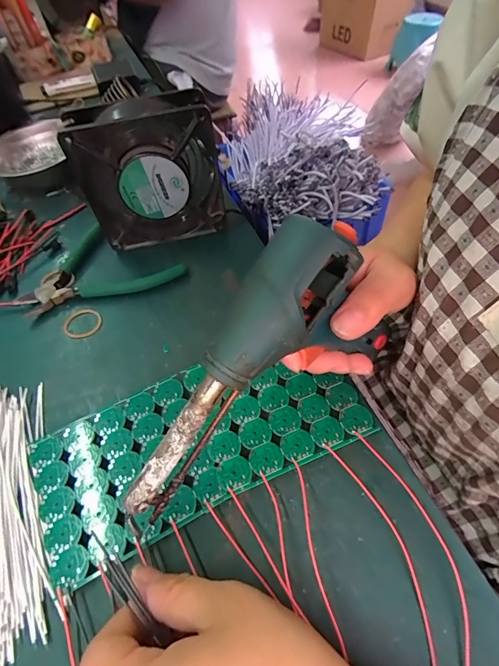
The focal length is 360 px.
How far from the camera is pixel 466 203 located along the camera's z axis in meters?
0.19

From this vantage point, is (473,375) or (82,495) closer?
(473,375)

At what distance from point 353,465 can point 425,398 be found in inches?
2.41

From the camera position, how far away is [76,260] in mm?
355

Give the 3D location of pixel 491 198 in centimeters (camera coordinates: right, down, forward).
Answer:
(12.0, -6.7, 17.8)

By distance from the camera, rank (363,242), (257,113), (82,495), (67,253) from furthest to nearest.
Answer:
(257,113) → (363,242) → (67,253) → (82,495)

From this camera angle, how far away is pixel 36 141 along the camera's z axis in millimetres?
486

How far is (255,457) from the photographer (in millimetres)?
226

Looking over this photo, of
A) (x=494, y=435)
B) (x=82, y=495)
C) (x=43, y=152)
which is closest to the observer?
(x=494, y=435)

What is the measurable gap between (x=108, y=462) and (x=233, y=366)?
12.7 centimetres

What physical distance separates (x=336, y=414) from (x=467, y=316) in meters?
0.10

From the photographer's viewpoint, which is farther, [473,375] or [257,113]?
[257,113]

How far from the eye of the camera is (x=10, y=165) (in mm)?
466

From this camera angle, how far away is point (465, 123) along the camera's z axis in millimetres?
205

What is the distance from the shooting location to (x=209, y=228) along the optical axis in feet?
1.21

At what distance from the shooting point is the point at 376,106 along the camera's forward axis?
74.90 inches

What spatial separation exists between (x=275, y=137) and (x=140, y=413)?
3.865 feet

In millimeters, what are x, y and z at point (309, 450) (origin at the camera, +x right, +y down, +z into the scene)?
(38, 75, 227)

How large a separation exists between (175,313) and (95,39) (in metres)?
0.70

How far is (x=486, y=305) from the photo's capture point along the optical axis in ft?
0.57

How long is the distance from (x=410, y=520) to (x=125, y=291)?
0.914ft

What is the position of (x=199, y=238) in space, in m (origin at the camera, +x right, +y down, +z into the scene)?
(-0.053, -0.099, 0.374)

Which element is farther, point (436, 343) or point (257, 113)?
point (257, 113)
